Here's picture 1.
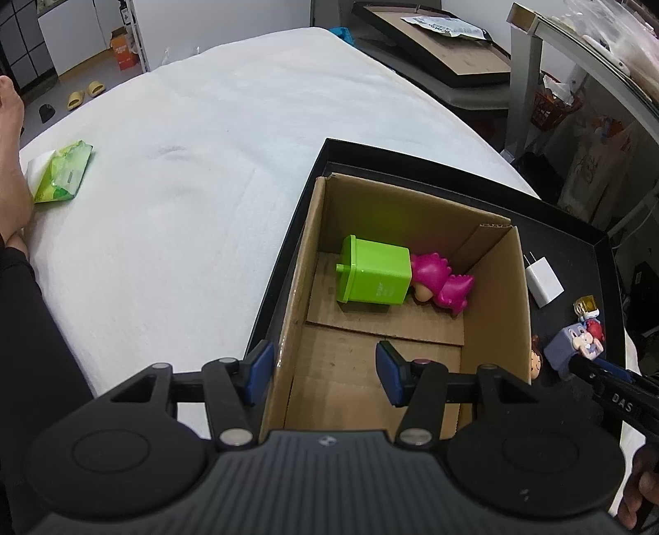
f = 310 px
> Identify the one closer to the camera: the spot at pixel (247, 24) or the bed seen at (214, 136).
the bed seen at (214, 136)
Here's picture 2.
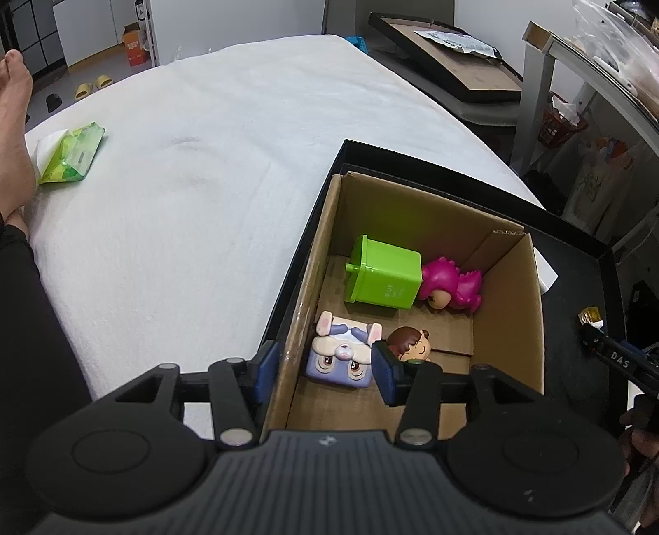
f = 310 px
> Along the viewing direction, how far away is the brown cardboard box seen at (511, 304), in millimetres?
approximately 195 millimetres
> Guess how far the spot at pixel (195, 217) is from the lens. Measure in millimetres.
approximately 283 millimetres
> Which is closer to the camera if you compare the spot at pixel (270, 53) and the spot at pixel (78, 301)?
the spot at pixel (78, 301)
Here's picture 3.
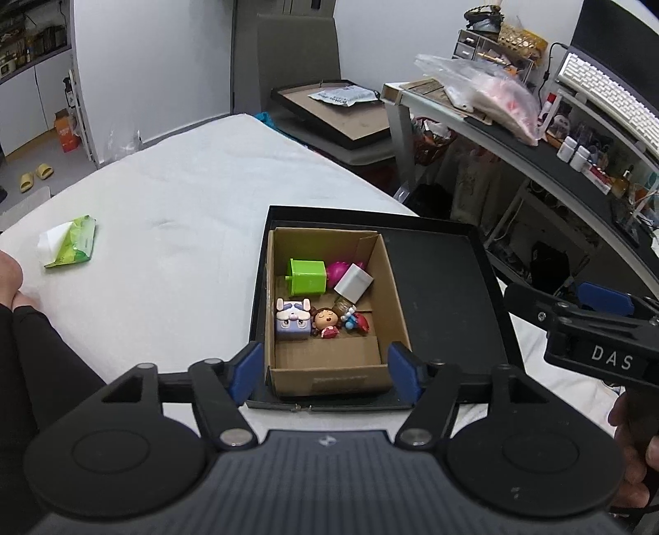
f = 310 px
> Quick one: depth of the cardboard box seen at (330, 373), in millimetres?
approximately 294 millimetres
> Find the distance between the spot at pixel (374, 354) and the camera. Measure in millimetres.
approximately 391 millimetres
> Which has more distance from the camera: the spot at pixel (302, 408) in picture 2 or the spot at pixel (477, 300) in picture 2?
the spot at pixel (477, 300) in picture 2
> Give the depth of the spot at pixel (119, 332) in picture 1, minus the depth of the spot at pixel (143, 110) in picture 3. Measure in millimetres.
-1010 millimetres
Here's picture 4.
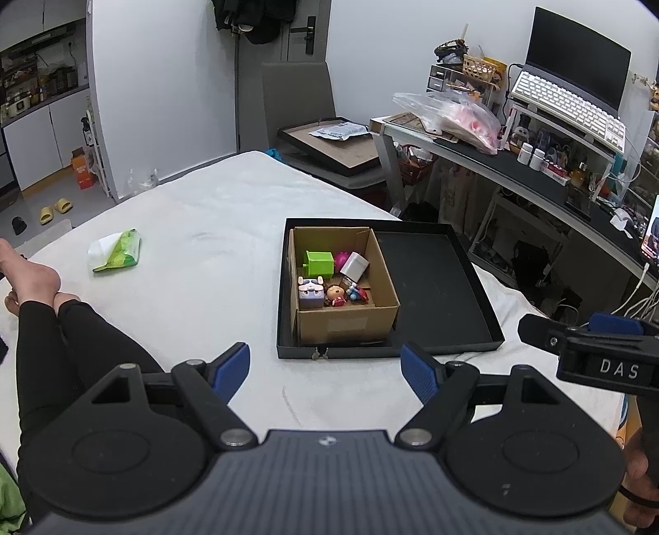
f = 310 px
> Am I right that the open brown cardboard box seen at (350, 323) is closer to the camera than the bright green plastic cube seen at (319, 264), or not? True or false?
true
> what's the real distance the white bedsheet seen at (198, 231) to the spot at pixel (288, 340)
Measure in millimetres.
approximately 375 millimetres
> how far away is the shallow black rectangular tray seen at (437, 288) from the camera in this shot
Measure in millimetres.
approximately 596 millimetres
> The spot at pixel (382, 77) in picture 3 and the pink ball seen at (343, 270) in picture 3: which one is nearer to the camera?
the pink ball seen at (343, 270) in picture 3
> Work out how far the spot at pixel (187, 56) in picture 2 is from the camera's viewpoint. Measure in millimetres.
approximately 1066 millimetres
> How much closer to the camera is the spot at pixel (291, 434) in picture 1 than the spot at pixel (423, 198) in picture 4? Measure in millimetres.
1150 millimetres
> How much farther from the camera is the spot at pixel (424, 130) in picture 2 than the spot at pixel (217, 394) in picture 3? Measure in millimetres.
316 millimetres
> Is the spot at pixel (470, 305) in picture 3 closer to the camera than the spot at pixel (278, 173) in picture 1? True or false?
false
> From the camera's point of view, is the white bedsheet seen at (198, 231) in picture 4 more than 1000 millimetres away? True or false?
false
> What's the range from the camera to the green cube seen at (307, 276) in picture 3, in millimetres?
approximately 406 millimetres
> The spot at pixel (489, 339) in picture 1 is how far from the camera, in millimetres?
approximately 201 millimetres
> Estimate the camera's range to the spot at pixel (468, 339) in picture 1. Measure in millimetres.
approximately 231 millimetres
